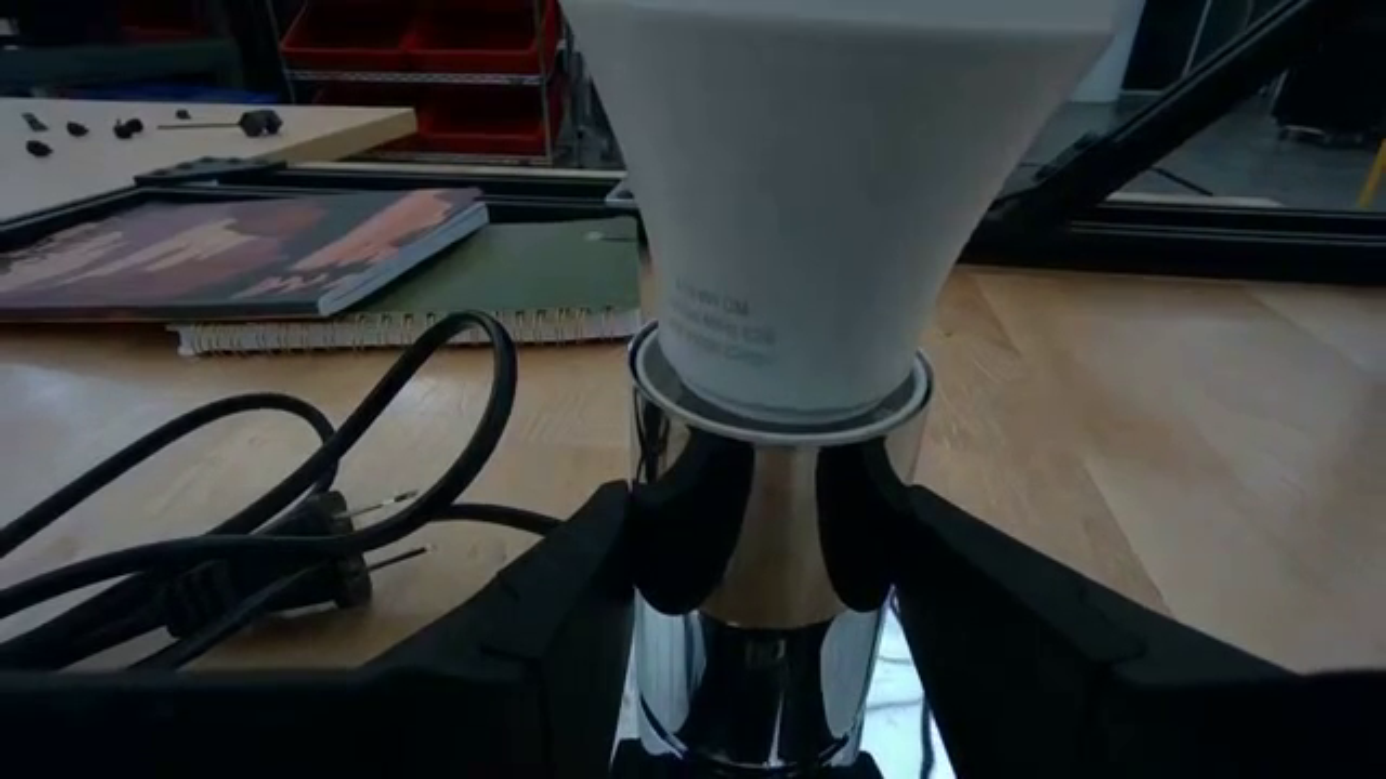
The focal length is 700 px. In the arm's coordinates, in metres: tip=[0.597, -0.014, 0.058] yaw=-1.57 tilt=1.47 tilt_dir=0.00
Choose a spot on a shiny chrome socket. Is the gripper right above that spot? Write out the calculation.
Shiny chrome socket: pixel (759, 531)
Where the gripper would land: (742, 760)
Offset right in the picture ≈ -0.003 m
Offset up in the picture ≈ -0.021 m (measured in the arm's xy plane; from this camera angle, the point appears above the landing spot)
Picture right, in the arm's axes = (cos(yaw), sin(yaw)) = (cos(-1.57), sin(-1.57)) = (0.001, -1.000)
Picture up, in the arm's axes = (-sin(yaw), cos(yaw)) = (1.000, 0.001)
Move = offset right × picture right + offset up × picture up = -0.003 × (0.001, -1.000) + (-0.021) × (1.000, 0.001) = (-0.021, 0.003) m
Target = tip + move = (0.597, -0.014) + (-0.021, 0.003) = (0.576, -0.011) m
Length of the move = √((-0.021)² + 0.003²) = 0.021 m
Lined up (within 0.02 m)? 0.021 ≥ 0.02, so no
